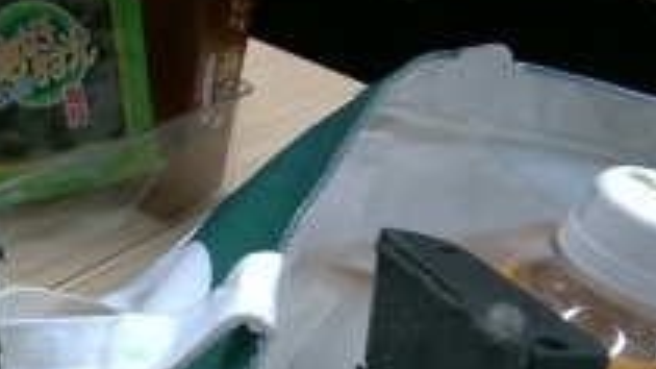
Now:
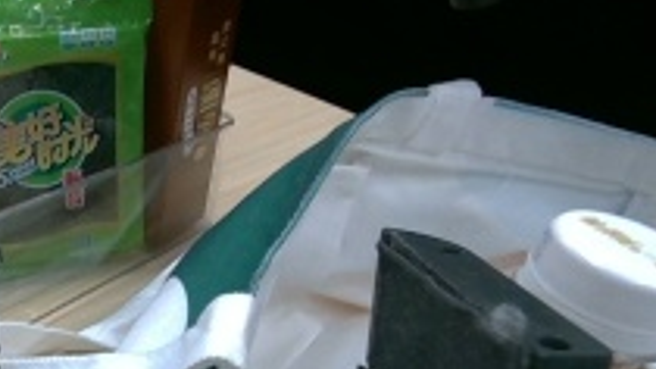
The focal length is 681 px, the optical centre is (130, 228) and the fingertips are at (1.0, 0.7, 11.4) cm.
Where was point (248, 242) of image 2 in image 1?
[274, 203]
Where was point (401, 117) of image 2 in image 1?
[429, 81]
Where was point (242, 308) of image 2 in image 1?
[272, 265]
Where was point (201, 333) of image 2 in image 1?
[229, 291]
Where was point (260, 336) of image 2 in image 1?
[287, 298]
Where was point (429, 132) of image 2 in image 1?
[457, 98]
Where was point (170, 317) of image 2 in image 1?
[193, 280]
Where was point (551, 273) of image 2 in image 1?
[598, 230]
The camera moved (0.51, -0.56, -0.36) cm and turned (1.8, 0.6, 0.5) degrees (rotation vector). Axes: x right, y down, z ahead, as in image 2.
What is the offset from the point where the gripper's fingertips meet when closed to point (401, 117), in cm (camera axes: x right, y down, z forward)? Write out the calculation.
In image 1: (429, 81)
Lens distortion: small
Without the rotation = (429, 81) rotated by (-1.8, -0.6, -0.5) degrees = (418, 101)
Disparity in x = 418 - 401 = 17 px
Pixels from centre = 418 - 130 = 288 px
Depth = (focal length * move right - pixels from centre * move ahead) / disparity = (681 * 0.51 - 288 * (-0.36)) / 17 = (347.31 - (-103.68)) / 17 = 450.99 / 17 = 26.5 cm
Right of the camera = (x - centre x) * depth / focal length = (401 - 130) * 26.5 / 681 = 10.5 cm
Down from the camera = (y - centre y) * depth / focal length = (117 - 228) * 26.5 / 681 = -4.3 cm
From the fingertips = (right, down, depth) - fingertips = (10.5, -4.3, 26.5) - (1.0, 0.7, 11.4) = (9.5, -5.0, 15.1) cm
Would closing now pinch that exact spot? no
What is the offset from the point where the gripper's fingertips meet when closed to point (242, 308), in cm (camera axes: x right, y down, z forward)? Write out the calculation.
In image 1: (272, 265)
Lens distortion: small
Without the rotation = (272, 265) rotated by (-1.8, -0.6, -0.5) degrees = (265, 285)
Disparity in x = 265 - 242 = 23 px
Pixels from centre = 265 - 130 = 135 px
Depth = (focal length * move right - pixels from centre * move ahead) / disparity = (681 * 0.51 - 135 * (-0.36)) / 23 = (347.31 - (-48.6)) / 23 = 395.91 / 23 = 17.2 cm
Right of the camera = (x - centre x) * depth / focal length = (242 - 130) * 17.2 / 681 = 2.8 cm
Down from the camera = (y - centre y) * depth / focal length = (308 - 228) * 17.2 / 681 = 2.0 cm
From the fingertips = (right, down, depth) - fingertips = (2.8, 2.0, 17.2) - (1.0, 0.7, 11.4) = (1.8, 1.3, 5.8) cm
Would closing now pinch that exact spot? no
